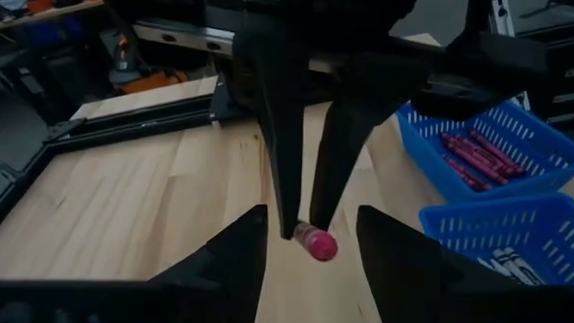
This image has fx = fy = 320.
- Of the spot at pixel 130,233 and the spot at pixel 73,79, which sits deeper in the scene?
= spot at pixel 73,79
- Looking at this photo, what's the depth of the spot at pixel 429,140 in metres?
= 0.388
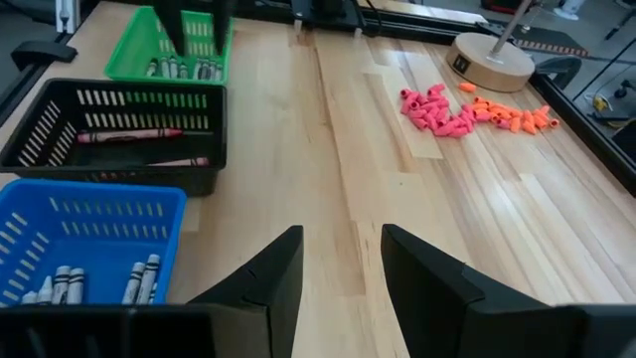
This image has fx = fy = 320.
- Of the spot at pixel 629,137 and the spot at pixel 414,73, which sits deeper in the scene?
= spot at pixel 629,137
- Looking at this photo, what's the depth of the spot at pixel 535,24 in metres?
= 3.215
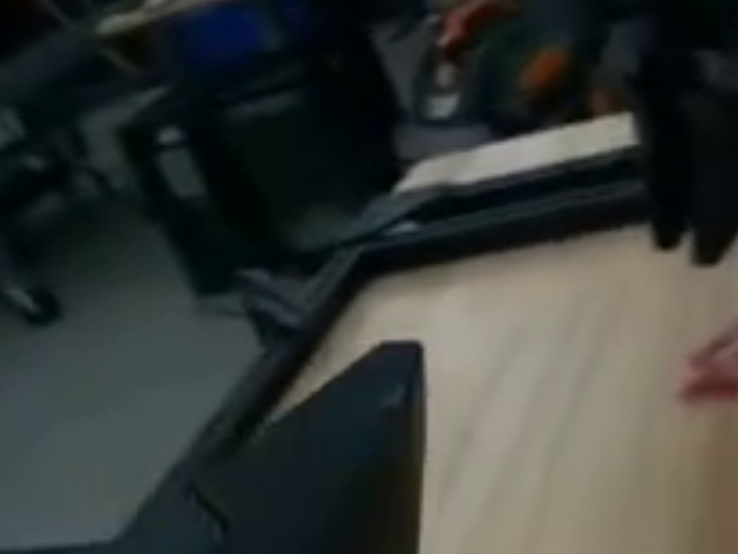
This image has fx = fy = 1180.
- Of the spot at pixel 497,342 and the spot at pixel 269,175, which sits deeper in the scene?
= spot at pixel 269,175
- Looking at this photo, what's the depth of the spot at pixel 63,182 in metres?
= 4.363
